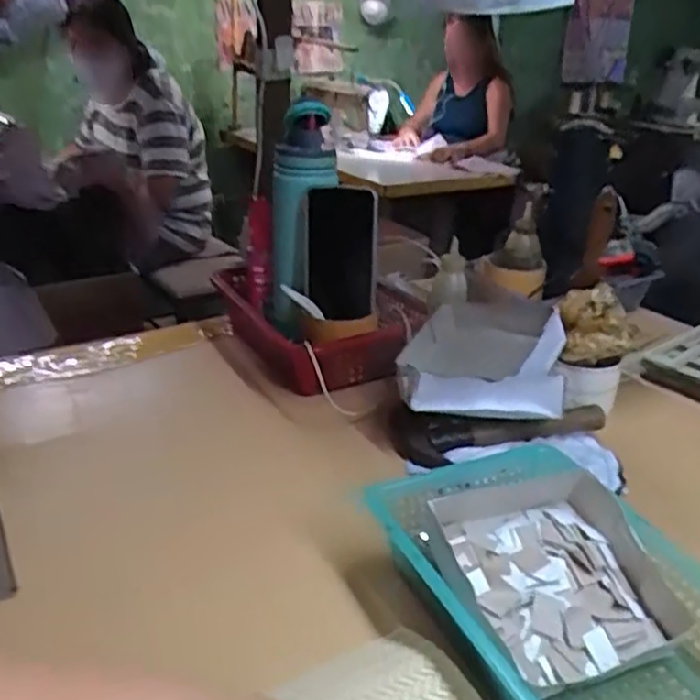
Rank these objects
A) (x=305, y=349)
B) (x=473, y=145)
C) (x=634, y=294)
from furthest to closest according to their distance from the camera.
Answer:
1. (x=473, y=145)
2. (x=634, y=294)
3. (x=305, y=349)

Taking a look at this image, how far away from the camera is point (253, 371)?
2.666ft

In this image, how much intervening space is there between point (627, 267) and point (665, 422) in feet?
0.975

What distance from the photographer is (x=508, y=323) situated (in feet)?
2.495

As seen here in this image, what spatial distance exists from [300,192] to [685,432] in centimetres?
46.7

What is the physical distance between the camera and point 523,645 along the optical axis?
44.1 cm

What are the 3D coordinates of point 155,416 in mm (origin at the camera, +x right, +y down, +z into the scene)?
(-207, 71, 757)

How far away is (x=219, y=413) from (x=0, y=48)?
5.652ft

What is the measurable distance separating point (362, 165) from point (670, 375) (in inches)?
64.05

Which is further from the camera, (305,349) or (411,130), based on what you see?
(411,130)

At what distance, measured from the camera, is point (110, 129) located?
178.9cm

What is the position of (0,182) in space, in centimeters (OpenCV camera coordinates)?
(-58.9, -28.2, 120.1)

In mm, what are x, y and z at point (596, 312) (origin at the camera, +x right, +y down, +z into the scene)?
(247, -37, 714)

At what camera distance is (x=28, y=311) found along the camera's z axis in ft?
4.270

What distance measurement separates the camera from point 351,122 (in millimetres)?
2523

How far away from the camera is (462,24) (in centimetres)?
225.7

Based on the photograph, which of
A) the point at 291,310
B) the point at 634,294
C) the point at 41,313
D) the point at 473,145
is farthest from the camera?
the point at 473,145

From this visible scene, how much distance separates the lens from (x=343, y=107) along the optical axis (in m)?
2.443

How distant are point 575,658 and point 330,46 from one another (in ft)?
8.213

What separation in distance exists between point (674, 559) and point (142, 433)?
0.509 metres

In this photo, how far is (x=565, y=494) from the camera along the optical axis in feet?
1.771

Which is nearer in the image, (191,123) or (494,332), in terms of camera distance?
(494,332)

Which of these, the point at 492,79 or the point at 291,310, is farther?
the point at 492,79
